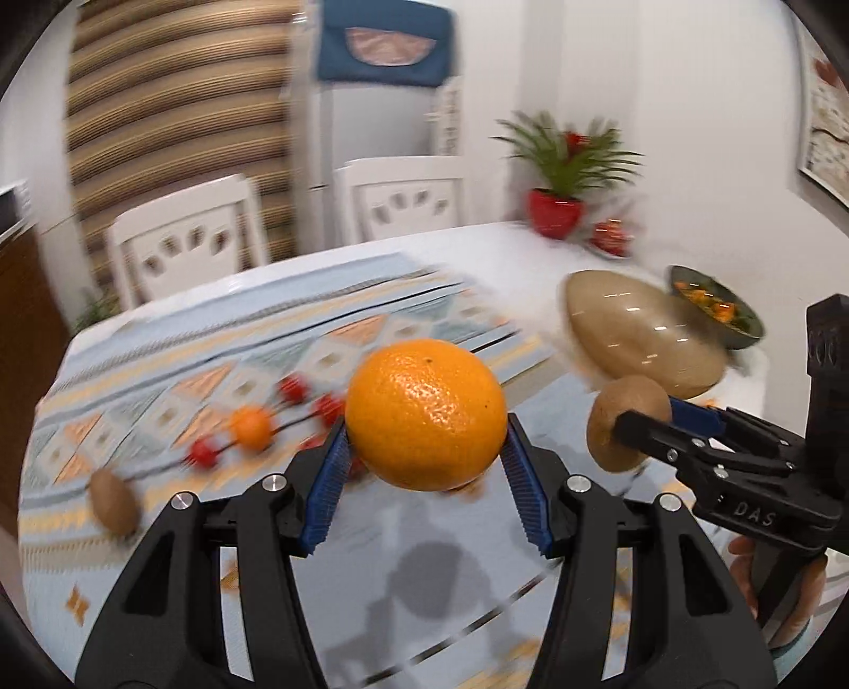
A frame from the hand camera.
(1) If a depth image from this camera shows near things brighter, would the large orange at (425, 410) appear darker than the brown kiwi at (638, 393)? Return JSON.
Solution: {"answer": "no"}
(2) If the image were flipped so that left becomes right, which side of the large orange at (425, 410) would the brown kiwi be on, left or right? Return JSON.
Solution: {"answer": "left"}
(3) The brown kiwi would fall on which page of a book spread, right or left, if the image is printed mirrored? Return JSON.
Solution: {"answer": "left"}
(4) Assuming the large orange at (425, 410) and the brown kiwi were identical in real size, which would cover fewer pixels, the brown kiwi or the large orange at (425, 410)? Return JSON.
Solution: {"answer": "the brown kiwi"}
